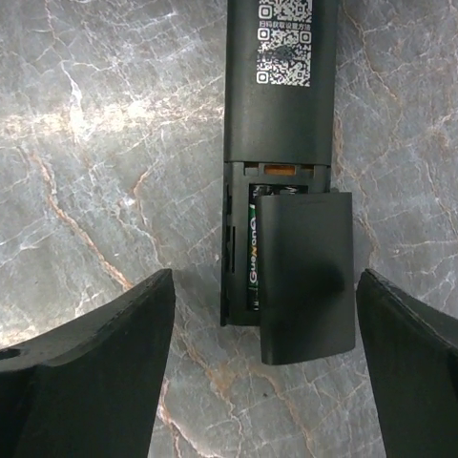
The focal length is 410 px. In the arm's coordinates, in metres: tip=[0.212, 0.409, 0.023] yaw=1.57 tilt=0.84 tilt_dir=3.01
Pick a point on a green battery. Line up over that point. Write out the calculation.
Green battery: pixel (259, 190)
Going straight down, the gripper lands at: (265, 276)
Error right in the image ~ -0.002 m
Error up in the image ~ 0.031 m
Image right, in the arm's axes = (cos(yaw), sin(yaw)) = (cos(1.57), sin(1.57)) = (0.001, 1.000)
Image up, in the arm's axes = (-sin(yaw), cos(yaw)) = (-1.000, 0.001)
Move = error right * image right + error up * image up = -0.002 * (0.001, 1.000) + 0.031 * (-1.000, 0.001) = (-0.031, -0.002) m
Target = tip + move = (0.212, 0.409) + (-0.031, -0.002) = (0.181, 0.407) m
Distance to move = sqrt((-0.031)**2 + (-0.002)**2) = 0.031 m
Lined up before moving (within 0.02 m)? 0.031 >= 0.02, so no
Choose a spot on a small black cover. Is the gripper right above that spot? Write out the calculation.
Small black cover: pixel (303, 219)
Going straight down, the gripper lands at: (265, 276)
Error right in the image ~ 0.012 m
Error up in the image ~ 0.020 m
Image right, in the arm's axes = (cos(yaw), sin(yaw)) = (cos(1.57), sin(1.57)) = (0.001, 1.000)
Image up, in the arm's axes = (-sin(yaw), cos(yaw)) = (-1.000, 0.001)
Move = error right * image right + error up * image up = 0.012 * (0.001, 1.000) + 0.020 * (-1.000, 0.001) = (-0.020, 0.012) m
Target = tip + move = (0.212, 0.409) + (-0.020, 0.012) = (0.192, 0.421) m
Distance to move = sqrt((-0.020)**2 + 0.012**2) = 0.023 m
Lined up (within 0.02 m)? 0.023 >= 0.02, so no
